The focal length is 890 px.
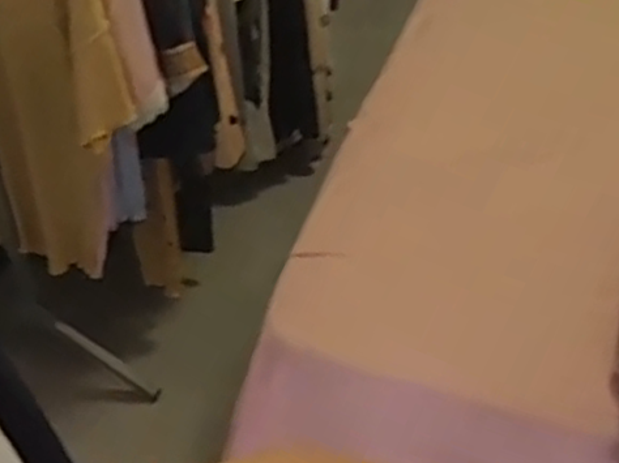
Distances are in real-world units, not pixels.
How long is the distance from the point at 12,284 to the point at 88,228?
0.275 m

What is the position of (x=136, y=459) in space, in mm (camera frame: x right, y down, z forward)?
(-366, 484, 1819)

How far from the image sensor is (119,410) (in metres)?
1.805

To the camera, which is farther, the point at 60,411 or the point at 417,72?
the point at 60,411

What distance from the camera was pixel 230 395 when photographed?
1.999 m

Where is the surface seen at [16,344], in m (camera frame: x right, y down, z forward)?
(-0.581, 0.224, 1.688)

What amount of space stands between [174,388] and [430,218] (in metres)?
0.636

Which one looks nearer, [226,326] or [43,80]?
[43,80]

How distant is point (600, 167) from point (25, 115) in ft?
3.182

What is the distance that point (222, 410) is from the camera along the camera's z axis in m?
1.940

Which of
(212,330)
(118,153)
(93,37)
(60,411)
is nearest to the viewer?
(93,37)

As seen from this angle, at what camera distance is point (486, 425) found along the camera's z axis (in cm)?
114.6

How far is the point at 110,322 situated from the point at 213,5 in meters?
0.665

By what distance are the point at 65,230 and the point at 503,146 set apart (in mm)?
763

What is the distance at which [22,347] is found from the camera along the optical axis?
1694 millimetres

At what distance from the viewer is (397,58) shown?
161.1 cm

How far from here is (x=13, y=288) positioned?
5.445 feet

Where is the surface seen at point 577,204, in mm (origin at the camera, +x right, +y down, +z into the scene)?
(469, -43, 1691)

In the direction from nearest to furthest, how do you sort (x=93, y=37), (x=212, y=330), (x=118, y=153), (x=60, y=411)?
(x=93, y=37) < (x=118, y=153) < (x=60, y=411) < (x=212, y=330)

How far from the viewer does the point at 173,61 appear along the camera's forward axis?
1.366 metres

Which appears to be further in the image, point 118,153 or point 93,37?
point 118,153

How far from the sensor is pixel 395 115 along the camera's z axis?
1.561m

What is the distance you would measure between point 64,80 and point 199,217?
0.753 meters
